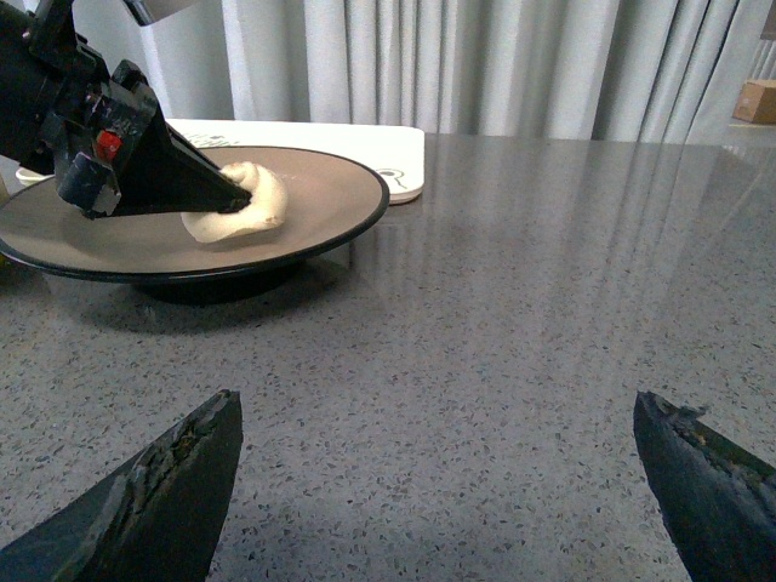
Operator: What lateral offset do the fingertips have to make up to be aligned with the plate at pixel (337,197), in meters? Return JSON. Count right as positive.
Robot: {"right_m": -0.043}
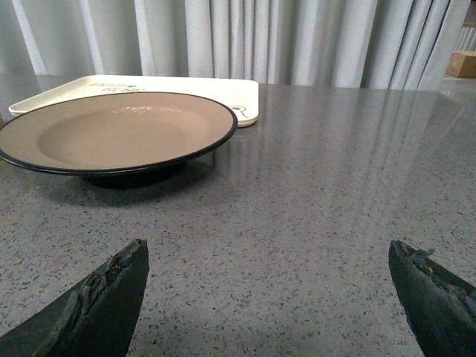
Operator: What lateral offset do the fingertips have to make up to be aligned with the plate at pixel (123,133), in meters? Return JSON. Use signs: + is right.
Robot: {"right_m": -0.138}
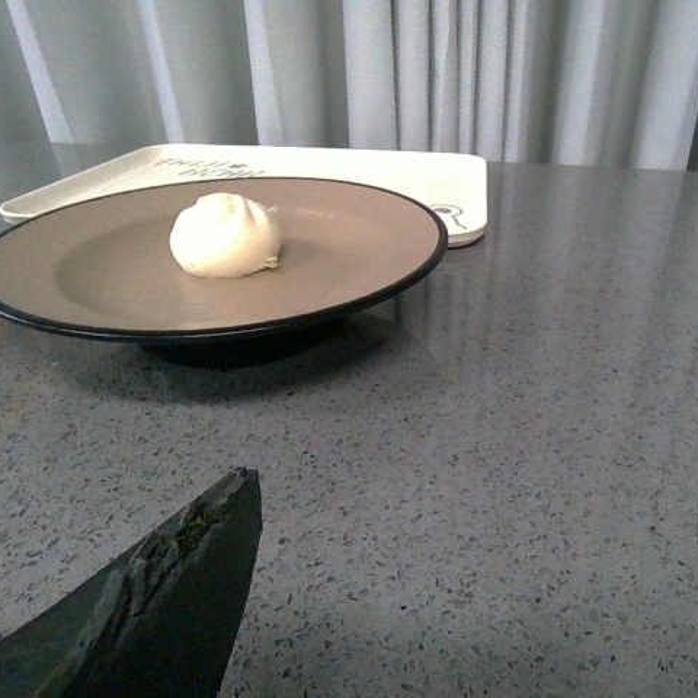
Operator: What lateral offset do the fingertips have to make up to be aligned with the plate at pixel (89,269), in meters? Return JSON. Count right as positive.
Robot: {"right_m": -0.183}
